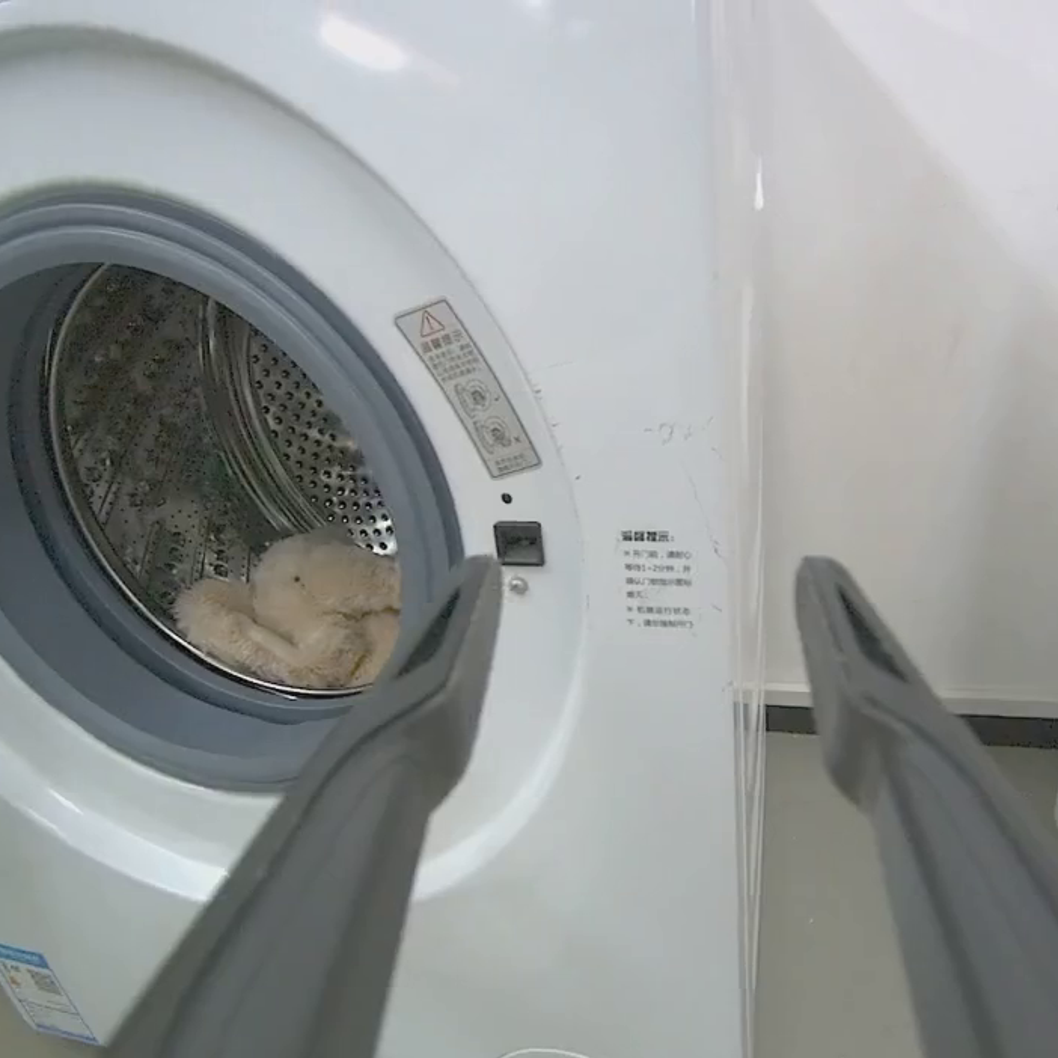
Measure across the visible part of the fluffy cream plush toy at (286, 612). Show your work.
Real size ≈ 11.6 cm
Edges: (273, 680), (302, 535)
Apparent size = sqrt((302 - 273)^2 + (680 - 535)^2) = 148 px
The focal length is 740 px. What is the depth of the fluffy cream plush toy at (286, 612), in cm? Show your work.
Depth = focal length * real size / apparent size = 740 * 11.6 / 148 = 58.0 cm
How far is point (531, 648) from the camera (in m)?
0.376
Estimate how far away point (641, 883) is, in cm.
39.7
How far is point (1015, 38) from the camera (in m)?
0.646
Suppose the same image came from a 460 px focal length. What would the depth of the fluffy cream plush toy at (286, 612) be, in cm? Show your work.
Depth = focal length * real size / apparent size = 460 * 11.6 / 148 = 36.1 cm
